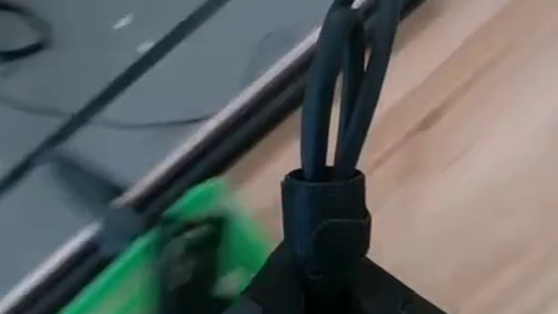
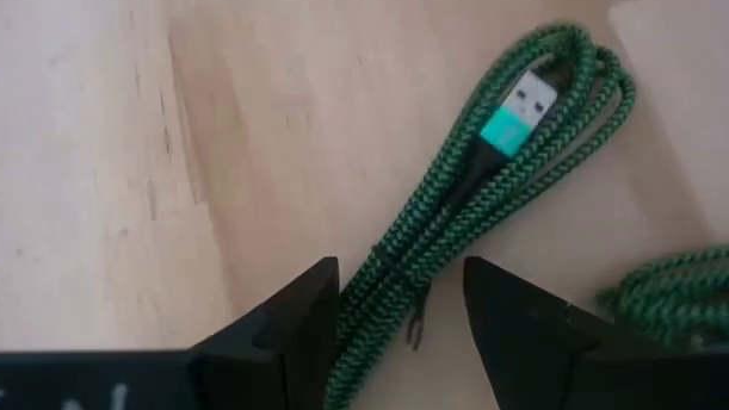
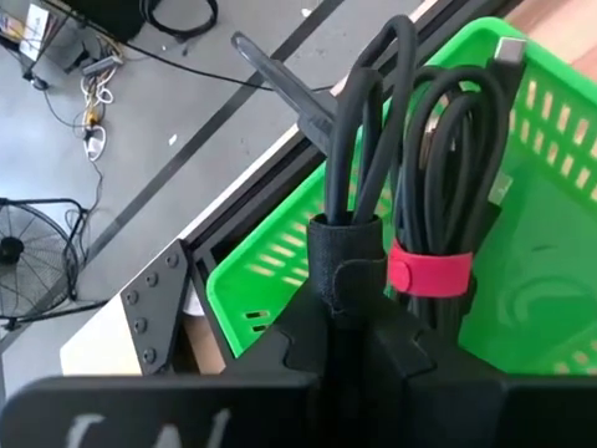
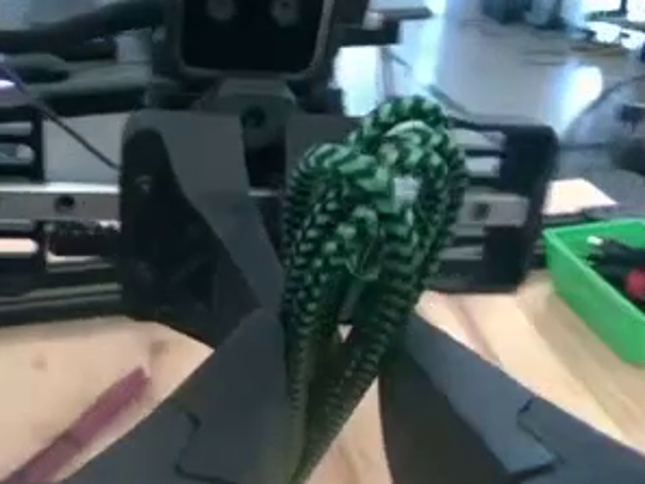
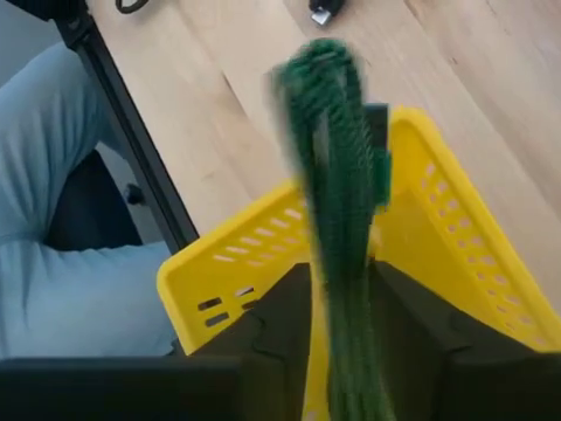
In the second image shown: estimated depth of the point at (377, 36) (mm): 128
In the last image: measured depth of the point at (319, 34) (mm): 188
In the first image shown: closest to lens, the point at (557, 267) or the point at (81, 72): point at (557, 267)
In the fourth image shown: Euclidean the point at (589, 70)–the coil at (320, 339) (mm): 4482
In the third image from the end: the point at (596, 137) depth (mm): 122
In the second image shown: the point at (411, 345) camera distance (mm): 111
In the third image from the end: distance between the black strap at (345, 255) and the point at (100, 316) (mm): 272
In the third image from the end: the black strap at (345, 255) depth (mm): 83
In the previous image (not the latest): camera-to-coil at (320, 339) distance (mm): 99
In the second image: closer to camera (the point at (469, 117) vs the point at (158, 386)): point at (158, 386)
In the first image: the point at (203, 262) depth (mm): 221
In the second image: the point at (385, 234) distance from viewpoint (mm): 109
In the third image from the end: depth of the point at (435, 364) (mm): 61
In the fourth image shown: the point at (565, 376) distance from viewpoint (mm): 599
